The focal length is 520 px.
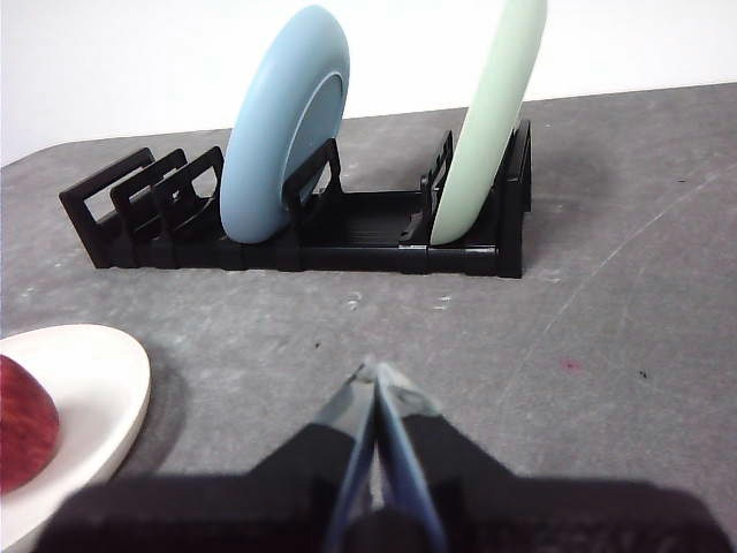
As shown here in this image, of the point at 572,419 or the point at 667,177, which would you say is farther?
the point at 667,177

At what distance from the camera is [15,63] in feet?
2.915

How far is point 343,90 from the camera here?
0.444 metres

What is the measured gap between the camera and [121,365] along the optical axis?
33.7 cm

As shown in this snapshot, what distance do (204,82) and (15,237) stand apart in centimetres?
37.3

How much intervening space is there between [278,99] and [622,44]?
1.664 feet

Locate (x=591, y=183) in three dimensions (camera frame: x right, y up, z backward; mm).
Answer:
(194, 83, -474)

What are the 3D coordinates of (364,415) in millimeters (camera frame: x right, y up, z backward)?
(-3, -27, -101)

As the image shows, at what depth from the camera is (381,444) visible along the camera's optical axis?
0.114 metres

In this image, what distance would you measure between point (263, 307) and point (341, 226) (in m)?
0.121

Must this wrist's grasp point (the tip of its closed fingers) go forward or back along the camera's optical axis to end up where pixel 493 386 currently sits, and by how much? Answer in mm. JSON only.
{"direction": "forward", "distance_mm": 155}

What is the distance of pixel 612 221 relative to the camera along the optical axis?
413mm

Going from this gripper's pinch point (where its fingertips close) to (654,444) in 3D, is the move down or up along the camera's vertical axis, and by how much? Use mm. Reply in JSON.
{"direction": "down", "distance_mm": 53}

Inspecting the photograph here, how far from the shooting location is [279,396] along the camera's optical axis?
312 millimetres

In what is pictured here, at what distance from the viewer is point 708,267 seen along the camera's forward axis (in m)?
0.344

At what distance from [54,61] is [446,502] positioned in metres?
1.047

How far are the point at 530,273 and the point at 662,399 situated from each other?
0.432ft

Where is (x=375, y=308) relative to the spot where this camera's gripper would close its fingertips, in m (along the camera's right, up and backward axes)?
(-0.001, 0.002, -0.237)

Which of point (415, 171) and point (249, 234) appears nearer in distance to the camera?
point (249, 234)

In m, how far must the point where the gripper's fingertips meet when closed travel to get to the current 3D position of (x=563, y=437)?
0.160

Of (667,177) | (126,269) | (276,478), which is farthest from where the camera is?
(126,269)

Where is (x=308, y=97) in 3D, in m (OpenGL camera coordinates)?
(-0.049, 0.124, -0.363)

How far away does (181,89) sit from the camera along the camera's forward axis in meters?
0.844

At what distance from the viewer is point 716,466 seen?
0.749ft

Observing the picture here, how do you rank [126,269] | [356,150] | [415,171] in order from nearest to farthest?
[126,269] → [415,171] → [356,150]

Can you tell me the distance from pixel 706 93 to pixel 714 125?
0.105 metres

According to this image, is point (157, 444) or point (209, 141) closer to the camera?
point (157, 444)
